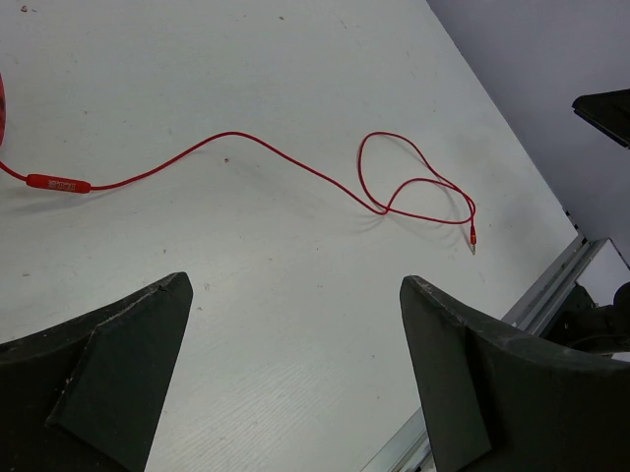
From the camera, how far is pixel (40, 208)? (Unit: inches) 11.1
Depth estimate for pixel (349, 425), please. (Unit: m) 0.341
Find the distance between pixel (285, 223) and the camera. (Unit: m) 0.386
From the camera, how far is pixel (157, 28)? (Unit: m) 0.396
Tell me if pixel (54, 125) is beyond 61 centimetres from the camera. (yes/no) no
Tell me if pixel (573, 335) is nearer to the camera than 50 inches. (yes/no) yes
